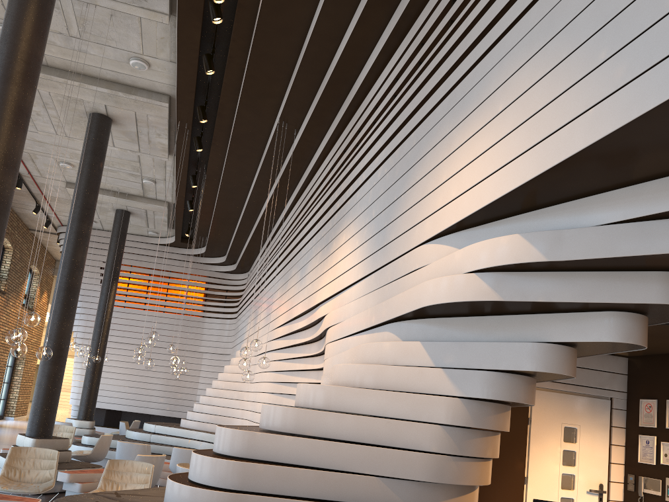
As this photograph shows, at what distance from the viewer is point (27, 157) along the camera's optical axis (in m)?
12.6

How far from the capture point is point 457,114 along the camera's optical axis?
13.4 feet

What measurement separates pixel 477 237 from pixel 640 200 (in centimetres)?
103

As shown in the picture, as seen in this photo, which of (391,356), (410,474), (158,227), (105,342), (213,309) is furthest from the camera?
(213,309)

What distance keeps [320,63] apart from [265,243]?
7.36 meters

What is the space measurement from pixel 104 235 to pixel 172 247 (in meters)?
2.01

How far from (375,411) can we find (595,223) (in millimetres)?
1748

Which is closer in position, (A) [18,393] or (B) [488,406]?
(B) [488,406]

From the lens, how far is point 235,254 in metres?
16.4

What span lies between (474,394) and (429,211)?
1.36 metres

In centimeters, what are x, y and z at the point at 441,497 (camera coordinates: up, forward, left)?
(-155, 355, -67)

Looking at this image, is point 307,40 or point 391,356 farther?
point 307,40

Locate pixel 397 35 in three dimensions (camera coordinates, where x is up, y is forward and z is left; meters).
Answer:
(2.05, 5.86, -0.60)

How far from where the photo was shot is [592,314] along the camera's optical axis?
10.7 feet

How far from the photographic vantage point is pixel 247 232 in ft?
46.3

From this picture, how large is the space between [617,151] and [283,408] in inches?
97.8

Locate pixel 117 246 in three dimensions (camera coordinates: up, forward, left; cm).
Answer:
(11, 1467, 546)

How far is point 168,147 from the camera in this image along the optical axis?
10985mm

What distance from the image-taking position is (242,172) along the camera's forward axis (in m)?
11.0

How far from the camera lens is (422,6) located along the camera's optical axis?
5436 millimetres

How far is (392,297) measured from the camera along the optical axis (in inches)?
172

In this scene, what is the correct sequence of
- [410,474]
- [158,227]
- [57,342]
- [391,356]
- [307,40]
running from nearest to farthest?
1. [410,474]
2. [391,356]
3. [307,40]
4. [57,342]
5. [158,227]

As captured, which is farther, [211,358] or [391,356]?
[211,358]
